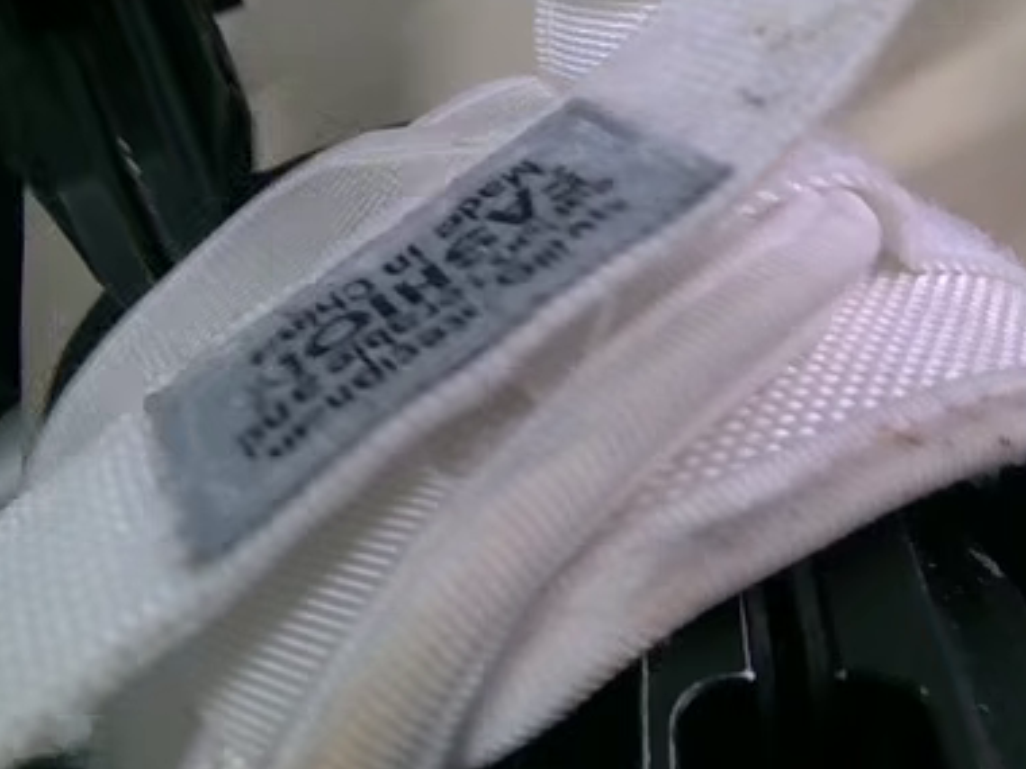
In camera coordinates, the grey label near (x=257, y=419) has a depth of 6.2 centimeters.
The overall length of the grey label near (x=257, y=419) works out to 3.6 centimeters.
